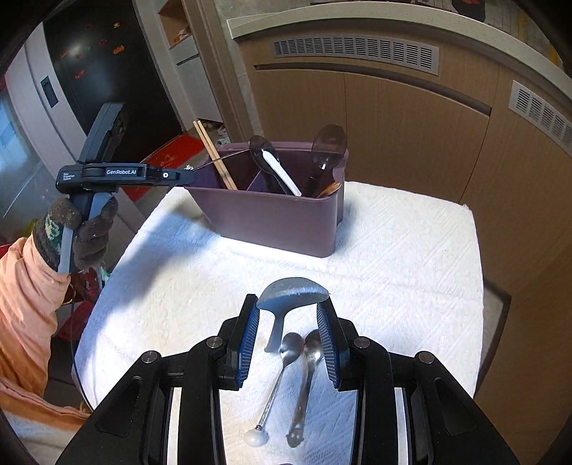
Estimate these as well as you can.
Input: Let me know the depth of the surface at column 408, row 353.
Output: Around 0.186 meters.
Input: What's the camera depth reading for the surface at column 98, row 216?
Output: Around 0.184 meters.
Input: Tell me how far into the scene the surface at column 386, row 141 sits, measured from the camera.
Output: Around 0.590 meters.
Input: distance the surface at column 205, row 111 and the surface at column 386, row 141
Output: Around 1.740 meters.
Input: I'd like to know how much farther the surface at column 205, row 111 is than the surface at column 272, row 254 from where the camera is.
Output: Around 1.369 meters.
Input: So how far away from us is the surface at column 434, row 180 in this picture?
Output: Around 0.547 meters.
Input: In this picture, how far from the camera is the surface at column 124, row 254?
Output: Around 0.353 meters.
